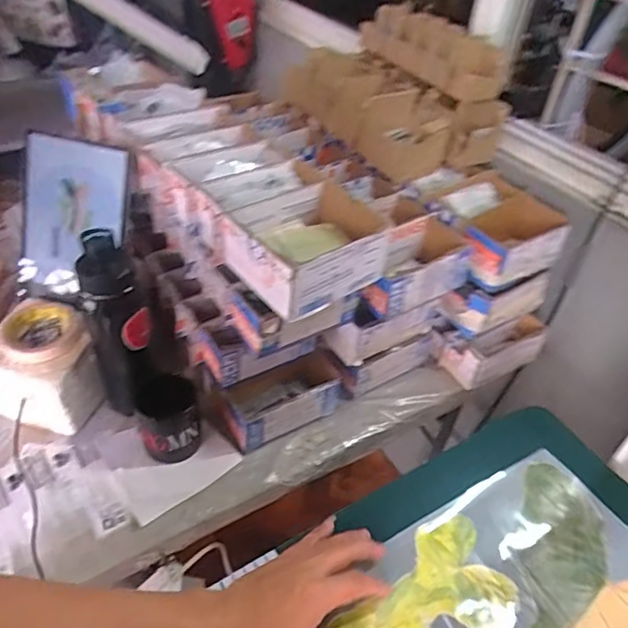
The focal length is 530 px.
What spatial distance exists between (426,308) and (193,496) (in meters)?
0.412

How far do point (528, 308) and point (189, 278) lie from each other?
0.538 m

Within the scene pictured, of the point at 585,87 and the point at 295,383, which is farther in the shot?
the point at 585,87

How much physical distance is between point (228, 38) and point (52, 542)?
1404mm

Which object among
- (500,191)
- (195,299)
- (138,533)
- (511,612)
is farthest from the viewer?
(500,191)

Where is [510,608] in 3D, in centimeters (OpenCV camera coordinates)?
(18.0, 27.0, 48.7)

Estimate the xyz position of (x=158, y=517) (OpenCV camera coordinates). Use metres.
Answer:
(-0.193, 0.253, 0.658)

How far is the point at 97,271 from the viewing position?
1.998 ft

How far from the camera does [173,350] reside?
0.770 meters

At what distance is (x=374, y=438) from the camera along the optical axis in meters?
0.790

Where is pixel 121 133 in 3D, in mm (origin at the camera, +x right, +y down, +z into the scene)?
(-276, -258, 760)

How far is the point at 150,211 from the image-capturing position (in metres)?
0.833

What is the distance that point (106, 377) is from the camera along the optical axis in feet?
2.504

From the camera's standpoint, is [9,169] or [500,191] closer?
[500,191]

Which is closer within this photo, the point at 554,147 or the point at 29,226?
the point at 29,226

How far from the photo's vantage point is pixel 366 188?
871mm

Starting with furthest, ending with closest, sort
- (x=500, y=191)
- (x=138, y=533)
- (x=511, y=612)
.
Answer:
(x=500, y=191)
(x=138, y=533)
(x=511, y=612)

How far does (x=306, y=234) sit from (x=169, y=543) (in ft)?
1.376

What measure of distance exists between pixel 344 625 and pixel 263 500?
0.258 metres

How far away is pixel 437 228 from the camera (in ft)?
2.668

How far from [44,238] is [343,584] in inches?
25.57

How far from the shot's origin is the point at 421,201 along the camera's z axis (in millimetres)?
837

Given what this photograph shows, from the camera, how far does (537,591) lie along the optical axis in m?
0.499
